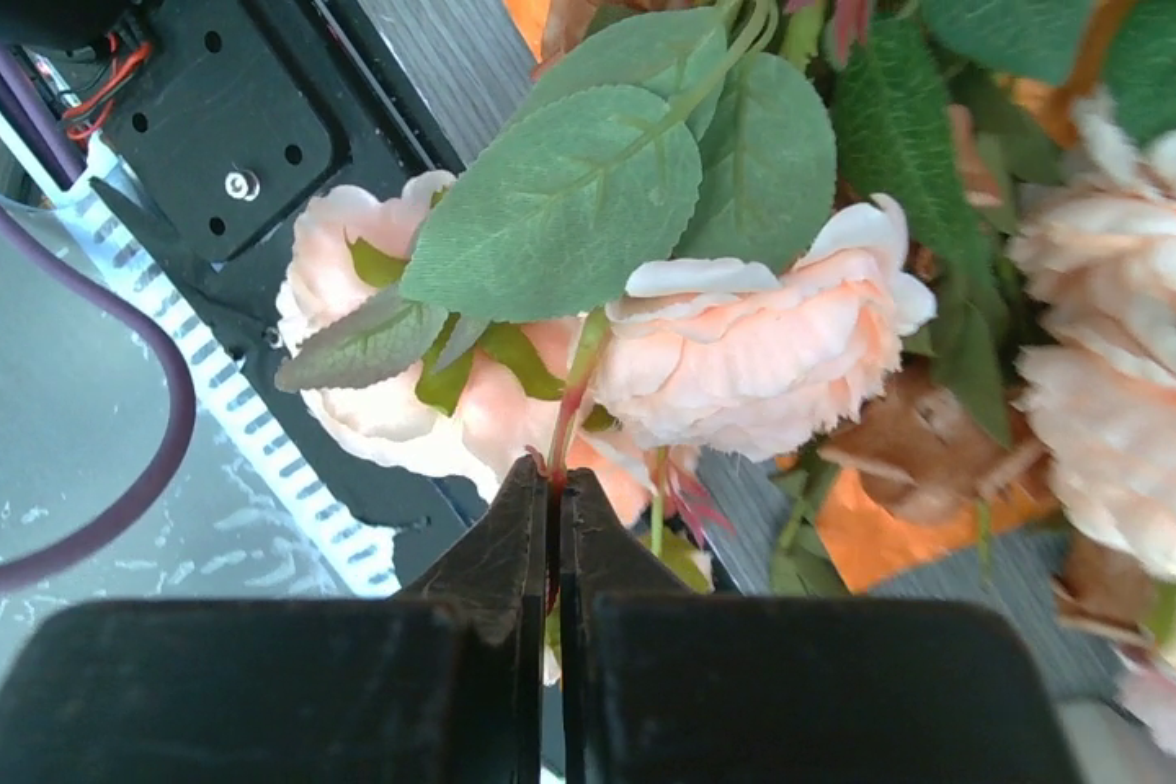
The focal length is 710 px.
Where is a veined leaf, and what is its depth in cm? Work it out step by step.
Pixel: (569, 208)
Endpoints: (443, 306), (680, 121)
Span in pixels = √((680 − 443)² + (306 − 121)²) = 301 px
Physical span ≈ 4.8 cm
Depth = focal length × physical span / span in pixels = 710 × 4.8 / 301 = 11.3 cm
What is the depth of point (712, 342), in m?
0.122
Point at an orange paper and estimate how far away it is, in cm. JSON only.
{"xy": [876, 543], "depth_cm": 22.6}
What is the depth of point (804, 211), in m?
0.122
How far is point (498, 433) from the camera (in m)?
0.141
